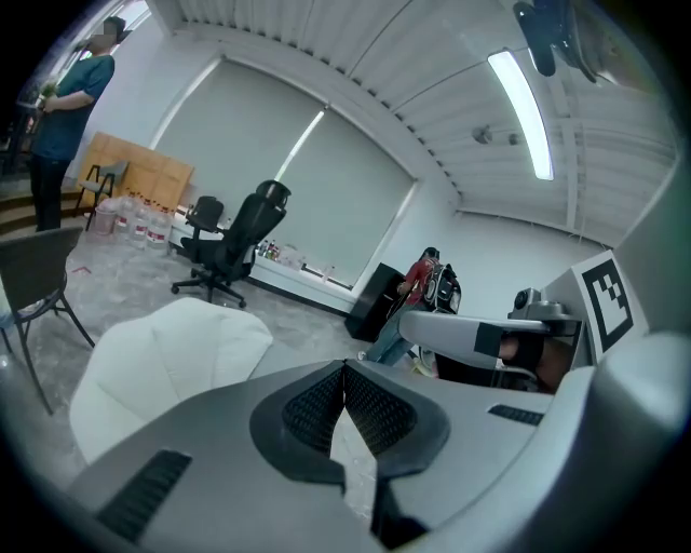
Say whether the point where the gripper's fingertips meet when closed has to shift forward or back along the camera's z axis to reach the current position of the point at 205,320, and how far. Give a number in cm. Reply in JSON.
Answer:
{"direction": "forward", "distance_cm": 35.7}

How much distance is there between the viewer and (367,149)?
197.8 cm

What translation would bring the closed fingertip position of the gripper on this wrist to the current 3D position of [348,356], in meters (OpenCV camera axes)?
(0.038, 0.812, 1.547)

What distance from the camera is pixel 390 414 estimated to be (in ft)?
0.234

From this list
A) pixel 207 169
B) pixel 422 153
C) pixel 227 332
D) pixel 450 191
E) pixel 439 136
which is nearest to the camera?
pixel 227 332

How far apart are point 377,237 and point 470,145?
183.4 centimetres

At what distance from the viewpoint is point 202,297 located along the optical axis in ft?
3.881

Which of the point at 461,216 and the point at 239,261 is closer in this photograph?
the point at 239,261

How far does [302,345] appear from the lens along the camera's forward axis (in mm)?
1465

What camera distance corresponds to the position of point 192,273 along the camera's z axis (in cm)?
128.5

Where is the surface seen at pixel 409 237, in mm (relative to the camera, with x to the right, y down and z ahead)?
(1063, -649, 2487)

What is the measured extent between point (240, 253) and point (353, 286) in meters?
1.869

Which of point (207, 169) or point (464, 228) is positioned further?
point (464, 228)

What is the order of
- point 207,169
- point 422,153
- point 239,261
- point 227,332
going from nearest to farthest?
point 227,332
point 239,261
point 207,169
point 422,153

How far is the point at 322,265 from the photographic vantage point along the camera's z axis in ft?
7.778

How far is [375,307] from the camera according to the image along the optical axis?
6.525 ft

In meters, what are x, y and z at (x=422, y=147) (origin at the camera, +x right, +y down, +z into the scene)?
(1.178, -1.946, 1.917)

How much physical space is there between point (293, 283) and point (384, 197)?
6.132ft

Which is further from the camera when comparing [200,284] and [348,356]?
[348,356]

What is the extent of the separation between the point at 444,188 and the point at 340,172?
1.831m

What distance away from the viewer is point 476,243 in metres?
2.178

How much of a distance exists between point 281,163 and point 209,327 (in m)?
2.060

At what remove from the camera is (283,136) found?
5.231 feet

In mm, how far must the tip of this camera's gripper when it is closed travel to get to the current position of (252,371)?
699

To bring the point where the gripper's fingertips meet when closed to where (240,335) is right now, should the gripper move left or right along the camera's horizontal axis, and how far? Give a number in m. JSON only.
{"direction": "left", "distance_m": 0.415}

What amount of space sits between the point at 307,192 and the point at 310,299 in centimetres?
146.1

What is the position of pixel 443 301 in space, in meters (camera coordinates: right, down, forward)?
(0.831, 0.208, 1.234)
